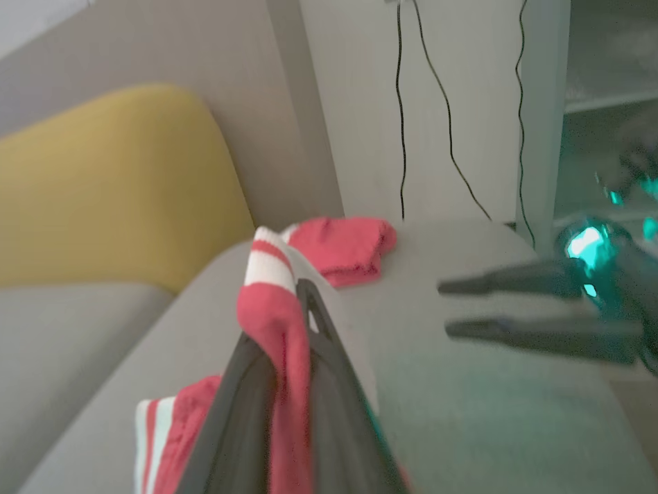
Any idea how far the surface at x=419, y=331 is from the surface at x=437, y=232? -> 216 millimeters.
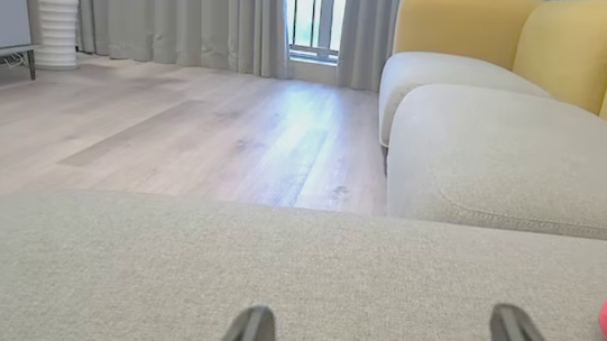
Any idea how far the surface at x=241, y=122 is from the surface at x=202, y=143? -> 385 millimeters.
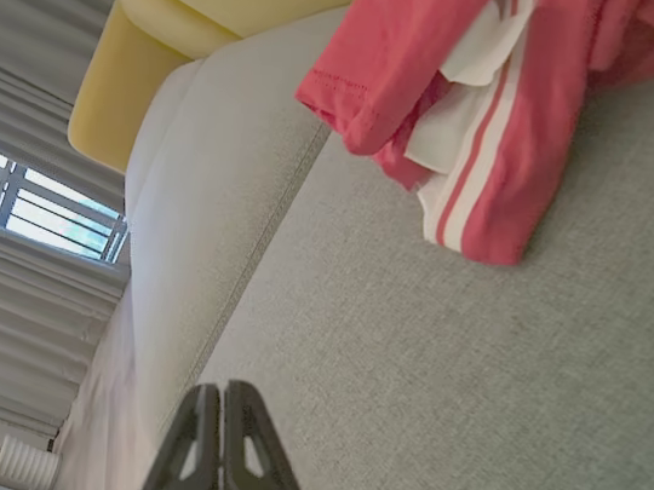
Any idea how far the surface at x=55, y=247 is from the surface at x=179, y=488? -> 3921 millimeters.
